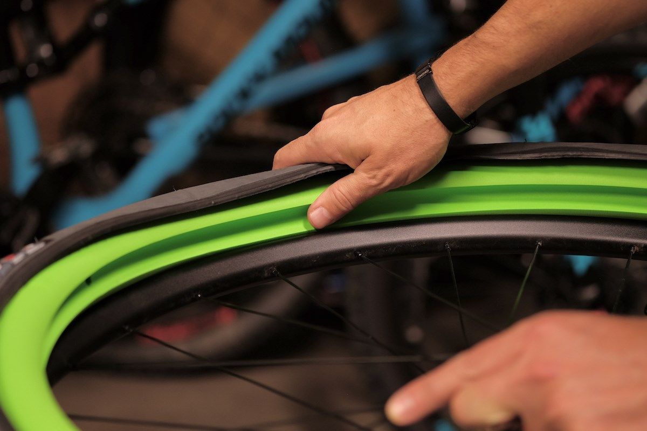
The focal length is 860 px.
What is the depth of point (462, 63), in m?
0.624
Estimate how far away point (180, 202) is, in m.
0.597
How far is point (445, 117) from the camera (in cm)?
62.2
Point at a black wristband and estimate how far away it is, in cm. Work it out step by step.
Location: (441, 102)
Edge pixels: (417, 68), (463, 132)
Size in pixels = √((463 - 417)² + (132 - 68)²) = 79 px
Real size ≈ 5.8 cm
Depth = focal length · real size / size in pixels = 860 · 5.8 / 79 = 63.1 cm
